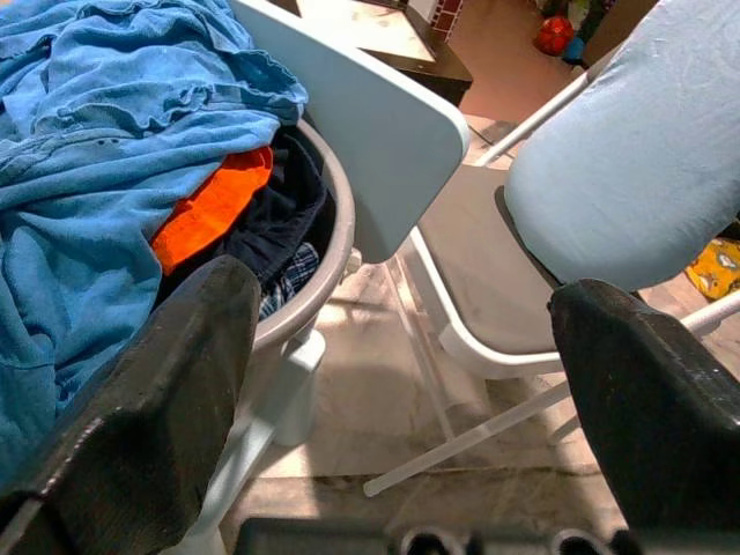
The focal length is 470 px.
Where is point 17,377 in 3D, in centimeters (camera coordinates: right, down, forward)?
(-14.5, 4.1, 19.0)

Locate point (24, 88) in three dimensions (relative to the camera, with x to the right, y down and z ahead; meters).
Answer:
(-0.202, -0.110, 0.269)

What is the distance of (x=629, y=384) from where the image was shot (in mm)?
75

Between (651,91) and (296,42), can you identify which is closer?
(296,42)

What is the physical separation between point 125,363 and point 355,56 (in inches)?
15.88

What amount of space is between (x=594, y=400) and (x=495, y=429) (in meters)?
0.675

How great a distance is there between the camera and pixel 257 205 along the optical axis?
327 mm

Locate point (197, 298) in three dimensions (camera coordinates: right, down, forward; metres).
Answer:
(-0.029, 0.004, 0.078)

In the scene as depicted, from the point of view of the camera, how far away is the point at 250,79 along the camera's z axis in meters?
0.386

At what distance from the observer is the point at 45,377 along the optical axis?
0.638ft

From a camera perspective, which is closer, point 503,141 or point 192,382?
point 192,382

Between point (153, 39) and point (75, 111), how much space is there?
0.106 m

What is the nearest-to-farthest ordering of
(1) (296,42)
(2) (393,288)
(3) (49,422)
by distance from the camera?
(3) (49,422)
(1) (296,42)
(2) (393,288)

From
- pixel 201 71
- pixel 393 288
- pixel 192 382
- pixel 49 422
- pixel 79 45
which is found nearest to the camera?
pixel 192 382

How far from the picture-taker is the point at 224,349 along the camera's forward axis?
0.080 meters

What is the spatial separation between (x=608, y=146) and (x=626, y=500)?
0.681m

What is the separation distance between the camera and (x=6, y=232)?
211 millimetres

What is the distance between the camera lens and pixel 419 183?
0.438 m

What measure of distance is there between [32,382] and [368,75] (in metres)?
0.339

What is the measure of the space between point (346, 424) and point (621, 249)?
57.2cm

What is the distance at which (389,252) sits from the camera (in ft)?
1.596

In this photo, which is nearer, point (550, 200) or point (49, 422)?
point (49, 422)

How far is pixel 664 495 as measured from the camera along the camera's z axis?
0.067 m
